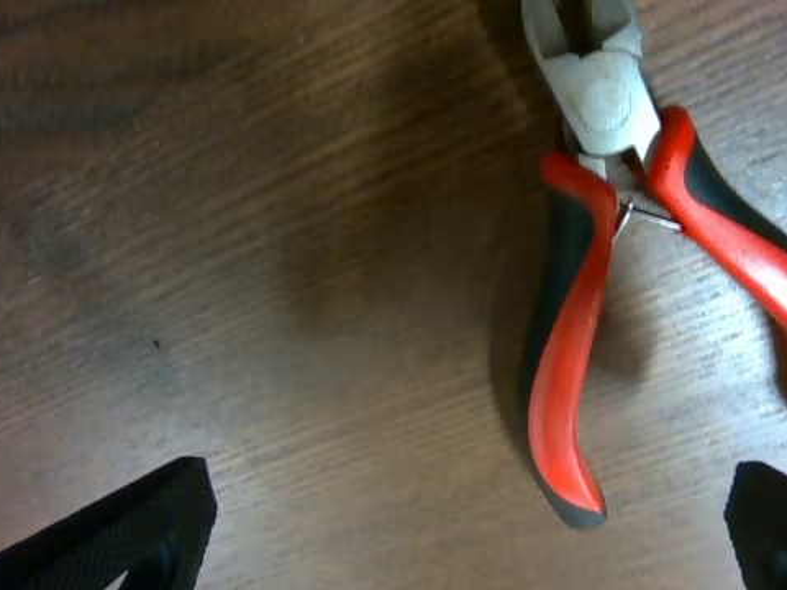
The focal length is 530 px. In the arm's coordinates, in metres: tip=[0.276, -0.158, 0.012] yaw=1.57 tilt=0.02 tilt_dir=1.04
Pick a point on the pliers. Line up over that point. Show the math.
Pliers: pixel (589, 49)
Going straight down, the gripper lands at: (466, 404)
Error right in the picture ≈ 0.019 m
Error up in the picture ≈ 0.071 m
Picture right, in the arm's axes = (cos(yaw), sin(yaw)) = (cos(1.57), sin(1.57)) = (0.001, 1.000)
Picture up, in the arm's axes = (-sin(yaw), cos(yaw)) = (-1.000, 0.001)
Move = error right * picture right + error up * picture up = 0.019 * (0.001, 1.000) + 0.071 * (-1.000, 0.001) = (-0.071, 0.019) m
Target = tip + move = (0.276, -0.158) + (-0.071, 0.019) = (0.205, -0.139) m
Distance to move = sqrt((-0.071)^2 + 0.019^2) = 0.073 m
Lined up to begin with (within 0.02 m)? 0.073 >= 0.02, so no
